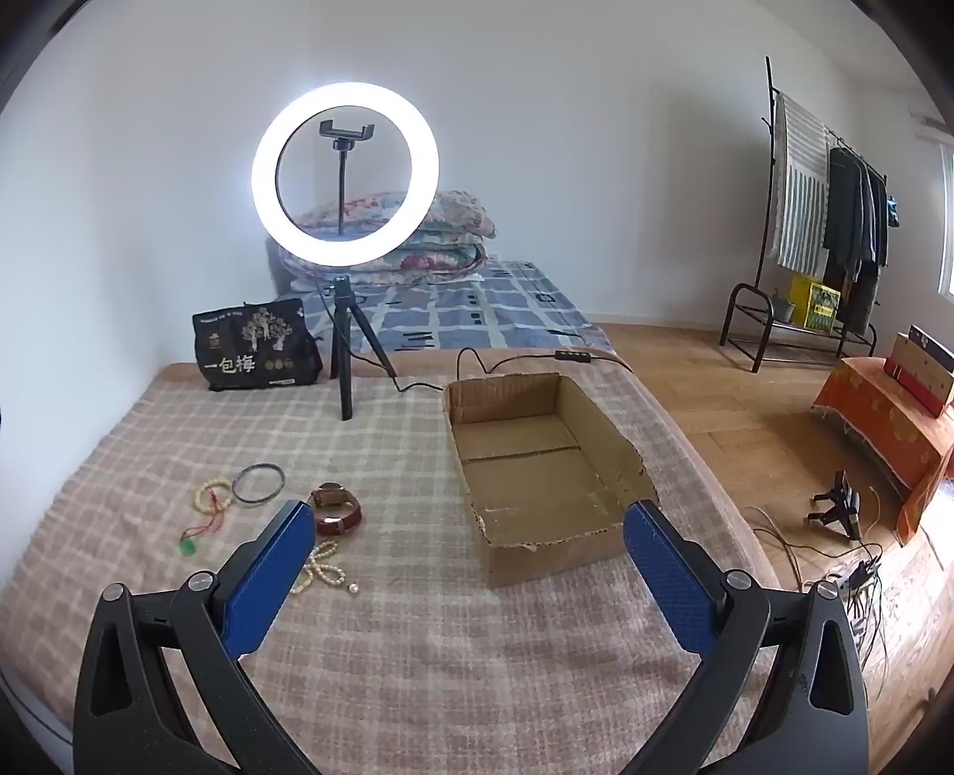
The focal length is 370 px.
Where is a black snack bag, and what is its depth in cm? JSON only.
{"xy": [253, 346], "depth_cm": 54.6}
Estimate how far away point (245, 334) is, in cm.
53.9
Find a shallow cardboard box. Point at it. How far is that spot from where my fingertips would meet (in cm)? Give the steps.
Where the fingertips would meet: pixel (472, 497), depth: about 12.9 cm
Shallow cardboard box: pixel (551, 474), depth: about 40.3 cm
Forward = object depth - fingertip depth = 40.3 - 12.9 = 27.4 cm
Right of the fingertips: about 9.2 cm
Down from the fingertips: about 5.3 cm
Straight-line distance = sqrt(forward^2 + right^2 + down^2) = sqrt(27.4^2 + 9.2^2 + 5.3^2) = 29.4 cm
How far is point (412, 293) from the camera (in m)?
1.11
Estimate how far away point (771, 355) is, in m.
1.53
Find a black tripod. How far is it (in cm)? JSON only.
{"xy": [346, 305], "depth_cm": 50.2}
